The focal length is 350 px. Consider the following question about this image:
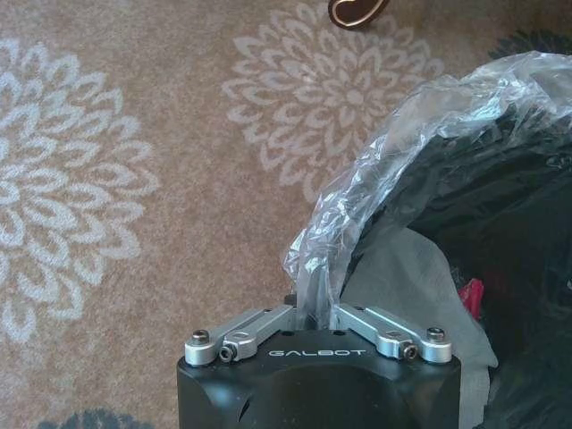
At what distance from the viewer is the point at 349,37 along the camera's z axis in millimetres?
674

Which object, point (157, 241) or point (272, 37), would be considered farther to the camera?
point (272, 37)

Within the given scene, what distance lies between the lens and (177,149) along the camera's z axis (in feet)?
1.754

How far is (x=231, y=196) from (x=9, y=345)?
331mm

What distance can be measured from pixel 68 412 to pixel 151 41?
0.552m

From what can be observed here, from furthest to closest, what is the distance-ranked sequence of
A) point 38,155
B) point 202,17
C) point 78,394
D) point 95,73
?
point 202,17 → point 95,73 → point 38,155 → point 78,394

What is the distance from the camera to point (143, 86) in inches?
21.84

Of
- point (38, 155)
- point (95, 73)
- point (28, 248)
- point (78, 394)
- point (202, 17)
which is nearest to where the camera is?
point (78, 394)

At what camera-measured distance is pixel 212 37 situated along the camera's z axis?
0.609 metres

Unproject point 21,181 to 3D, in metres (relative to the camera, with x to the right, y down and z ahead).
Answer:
(-0.362, -0.052, 0.476)

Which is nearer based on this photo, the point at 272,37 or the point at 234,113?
the point at 234,113

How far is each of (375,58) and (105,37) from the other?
0.477 m

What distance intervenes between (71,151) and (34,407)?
0.331 metres

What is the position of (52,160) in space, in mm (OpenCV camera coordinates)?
(-332, -84, 492)

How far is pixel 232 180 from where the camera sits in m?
0.538

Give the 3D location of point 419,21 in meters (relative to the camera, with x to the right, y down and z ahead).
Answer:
(0.275, -0.415, 0.728)

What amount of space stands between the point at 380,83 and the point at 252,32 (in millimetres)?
251

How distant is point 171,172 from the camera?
0.522 metres

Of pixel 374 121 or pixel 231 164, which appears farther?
pixel 374 121

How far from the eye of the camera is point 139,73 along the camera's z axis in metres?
0.561

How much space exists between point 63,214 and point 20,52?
27.4 centimetres

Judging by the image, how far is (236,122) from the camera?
1.867 ft

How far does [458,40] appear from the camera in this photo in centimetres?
73.4
